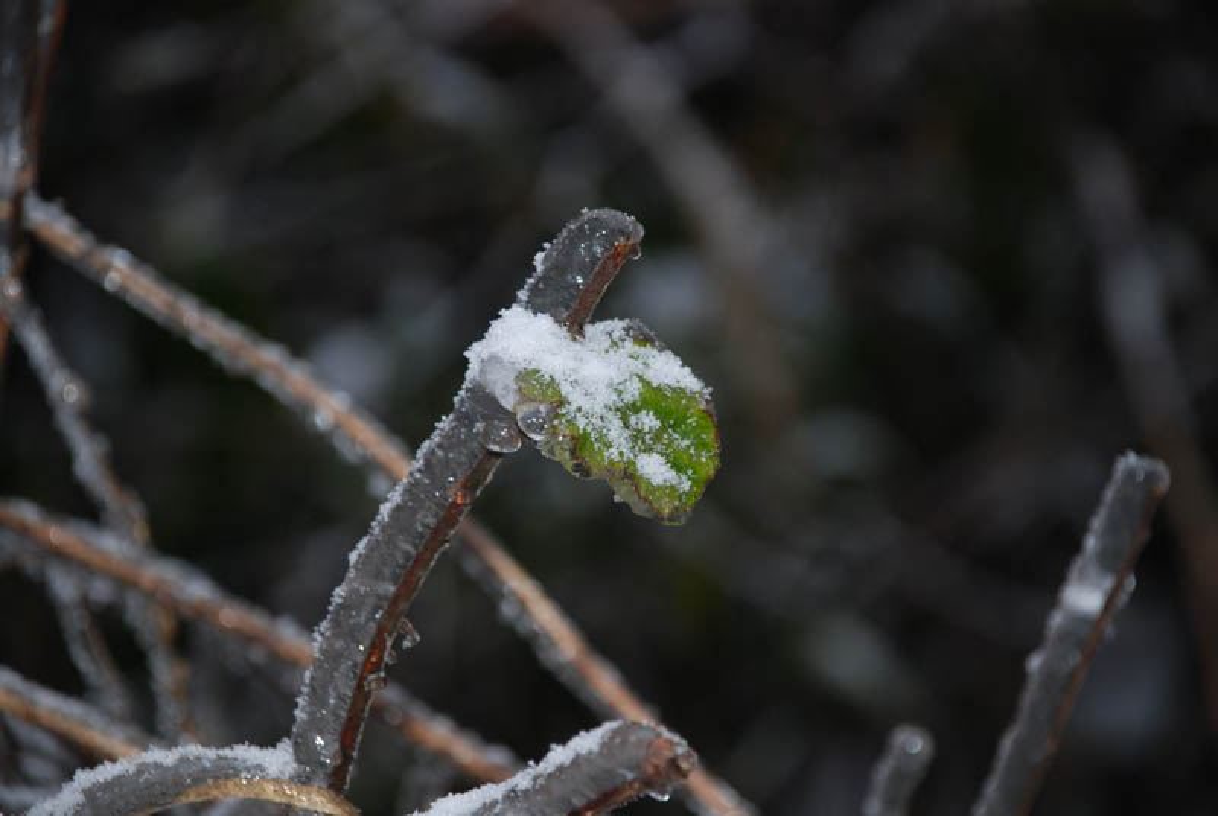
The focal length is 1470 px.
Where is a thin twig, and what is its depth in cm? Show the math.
Pixel: (434, 512)
Edge pixels: (297, 758), (603, 210)
Size in pixels = sqrt((603 - 297)^2 + (758 - 210)^2) = 628 px
True size ≈ 8.0 cm
Distance from the camera = focal length * true size / size in pixels = 1470 * 8.0 / 628 = 18.7 cm
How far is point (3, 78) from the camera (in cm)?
24.5
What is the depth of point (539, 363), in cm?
18.2
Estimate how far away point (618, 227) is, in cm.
18.4
